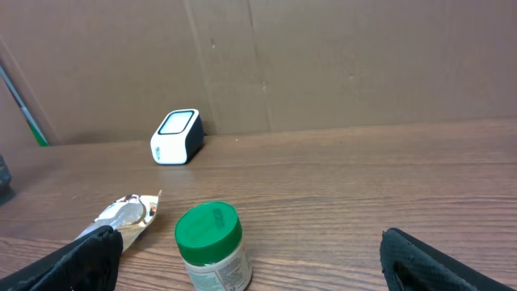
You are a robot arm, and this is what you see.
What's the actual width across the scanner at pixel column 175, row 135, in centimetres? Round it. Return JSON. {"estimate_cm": 12}
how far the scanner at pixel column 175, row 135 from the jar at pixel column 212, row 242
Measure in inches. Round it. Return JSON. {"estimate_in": 15}
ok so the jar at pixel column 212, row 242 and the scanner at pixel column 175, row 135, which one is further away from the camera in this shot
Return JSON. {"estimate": "scanner"}
